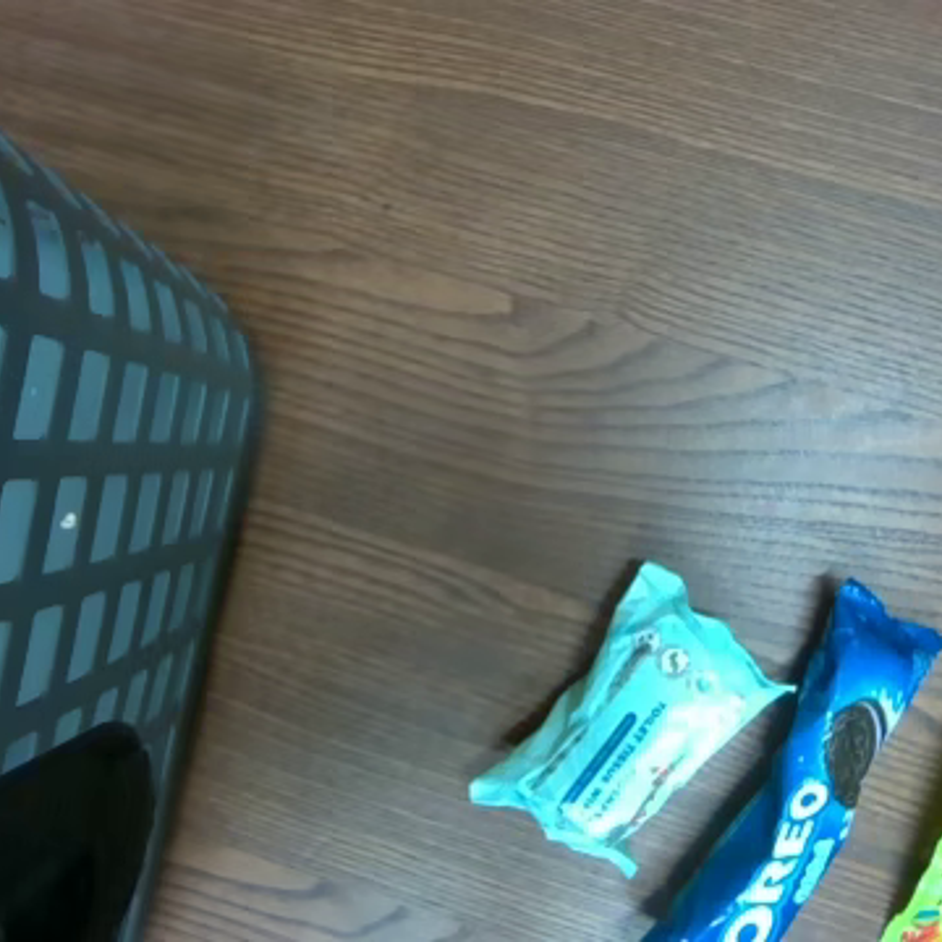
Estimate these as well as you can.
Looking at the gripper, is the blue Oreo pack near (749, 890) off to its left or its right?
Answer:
right
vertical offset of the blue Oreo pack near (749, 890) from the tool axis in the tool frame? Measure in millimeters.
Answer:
down 229
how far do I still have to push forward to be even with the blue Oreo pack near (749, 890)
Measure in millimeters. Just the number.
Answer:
162
